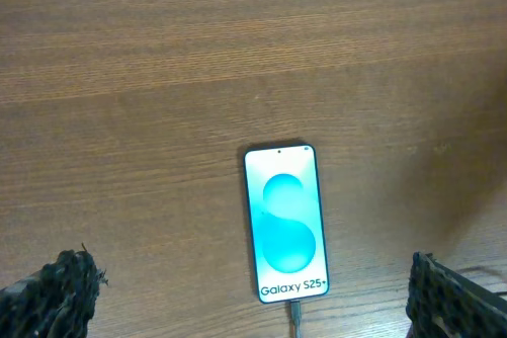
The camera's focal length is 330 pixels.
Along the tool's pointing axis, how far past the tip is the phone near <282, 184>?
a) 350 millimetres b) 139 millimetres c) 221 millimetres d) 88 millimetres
c)
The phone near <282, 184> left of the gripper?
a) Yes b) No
b)
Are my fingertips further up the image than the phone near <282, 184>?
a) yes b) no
b)
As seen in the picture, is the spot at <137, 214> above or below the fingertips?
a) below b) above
b)
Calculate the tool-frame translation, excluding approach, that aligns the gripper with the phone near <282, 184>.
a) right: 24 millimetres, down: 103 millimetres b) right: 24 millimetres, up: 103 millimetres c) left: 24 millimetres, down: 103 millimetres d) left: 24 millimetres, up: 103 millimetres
a)
